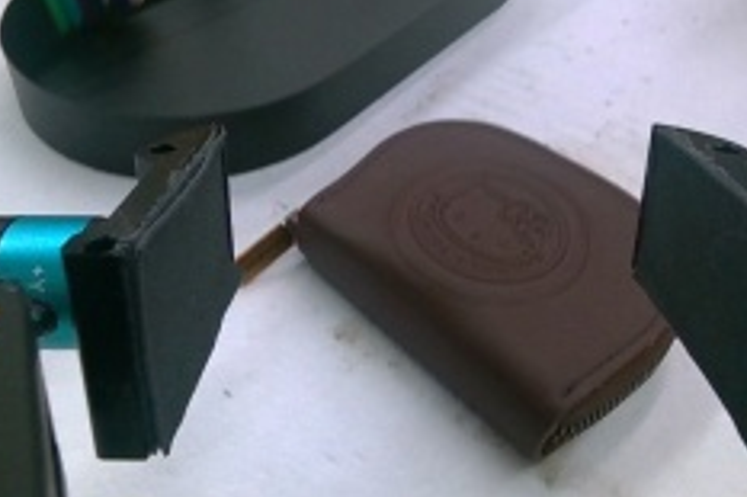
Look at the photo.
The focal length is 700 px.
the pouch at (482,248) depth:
20.3 centimetres
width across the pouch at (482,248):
10.6 centimetres
